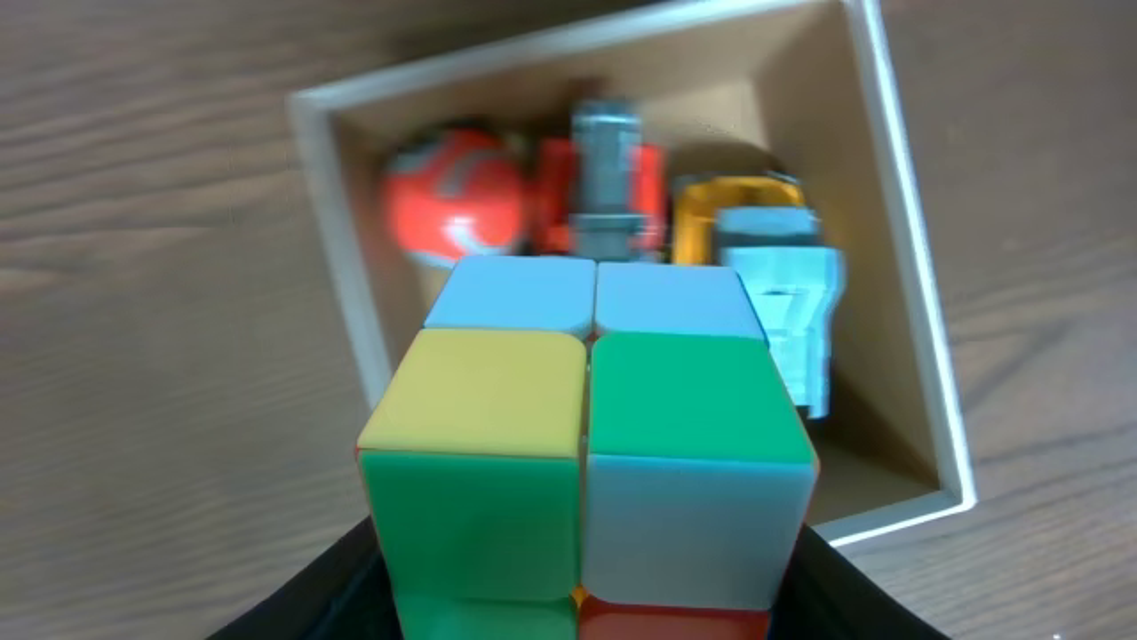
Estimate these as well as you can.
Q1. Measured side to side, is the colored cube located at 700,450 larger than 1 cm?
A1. Yes.

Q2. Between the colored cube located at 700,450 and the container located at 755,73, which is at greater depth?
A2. The container.

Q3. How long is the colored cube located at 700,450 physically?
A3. Around 3.4 cm, longest side.

